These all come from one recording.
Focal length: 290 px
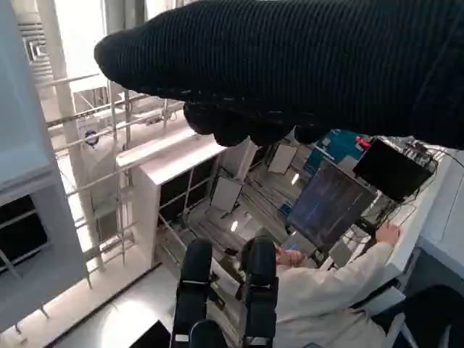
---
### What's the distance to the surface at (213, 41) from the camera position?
approximately 0.064 m

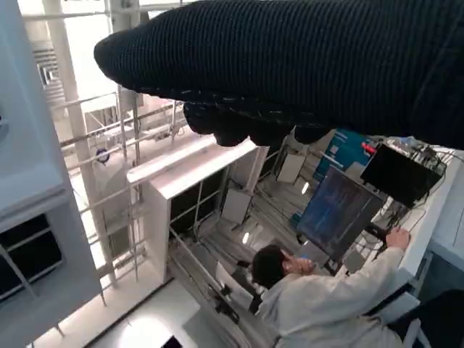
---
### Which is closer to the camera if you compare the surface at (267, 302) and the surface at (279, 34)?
the surface at (279, 34)

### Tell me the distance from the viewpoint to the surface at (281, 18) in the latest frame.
approximately 0.062 m

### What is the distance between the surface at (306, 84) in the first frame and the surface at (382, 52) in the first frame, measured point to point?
approximately 0.014 m

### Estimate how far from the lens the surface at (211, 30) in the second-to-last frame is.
approximately 0.064 m

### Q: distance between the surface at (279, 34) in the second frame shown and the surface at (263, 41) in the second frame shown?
approximately 0.004 m

